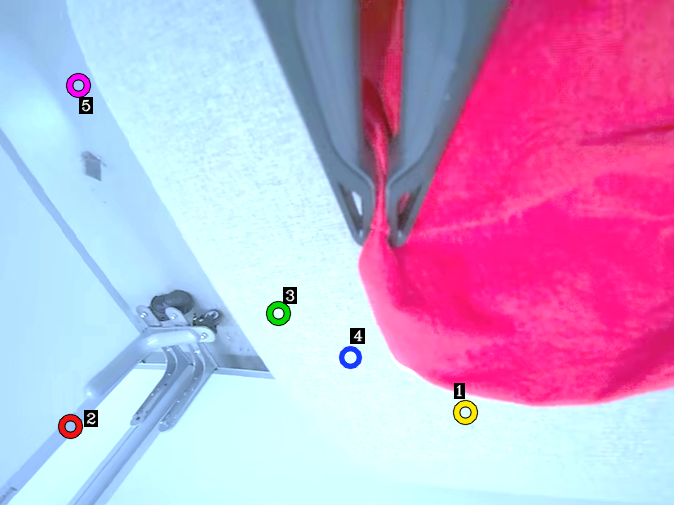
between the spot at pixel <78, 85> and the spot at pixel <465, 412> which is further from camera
spot at pixel <78, 85>
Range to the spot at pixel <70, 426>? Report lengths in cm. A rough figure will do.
70
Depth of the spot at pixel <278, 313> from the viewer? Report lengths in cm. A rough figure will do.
23
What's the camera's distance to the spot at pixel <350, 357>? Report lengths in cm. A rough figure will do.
23
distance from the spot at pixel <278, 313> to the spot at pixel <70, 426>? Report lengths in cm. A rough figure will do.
72
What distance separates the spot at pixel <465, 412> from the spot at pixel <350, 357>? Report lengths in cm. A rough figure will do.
9
